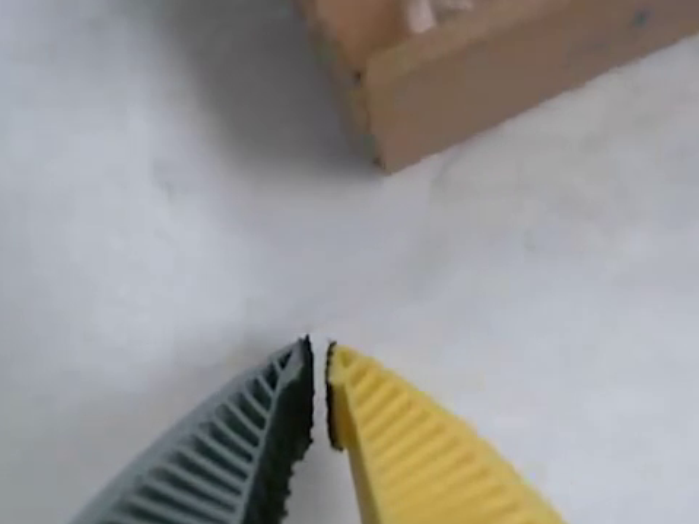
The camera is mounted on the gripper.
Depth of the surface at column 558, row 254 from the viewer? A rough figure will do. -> 148 mm
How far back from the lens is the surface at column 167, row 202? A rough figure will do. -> 153 mm
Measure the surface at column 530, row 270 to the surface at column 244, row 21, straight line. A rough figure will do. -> 89 mm
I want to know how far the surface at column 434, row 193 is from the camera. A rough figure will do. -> 151 mm
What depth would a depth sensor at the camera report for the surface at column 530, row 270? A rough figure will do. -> 148 mm
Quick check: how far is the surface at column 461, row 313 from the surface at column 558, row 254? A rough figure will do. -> 25 mm
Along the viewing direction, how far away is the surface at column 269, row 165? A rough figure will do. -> 154 mm
